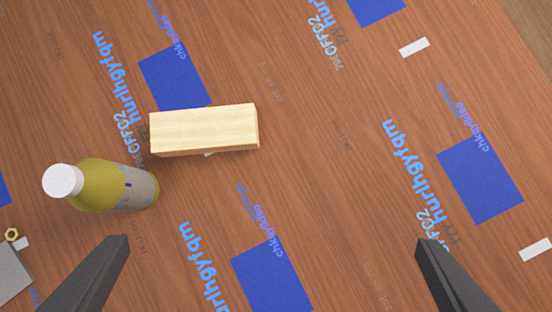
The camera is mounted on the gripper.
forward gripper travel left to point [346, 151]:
0.33m
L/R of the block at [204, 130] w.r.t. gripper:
left
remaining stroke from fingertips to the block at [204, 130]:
0.32m
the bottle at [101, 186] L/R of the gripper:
left
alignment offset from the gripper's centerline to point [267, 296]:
left by 0.01m / down by 0.28m
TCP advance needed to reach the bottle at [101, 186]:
0.20m
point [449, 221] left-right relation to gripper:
right
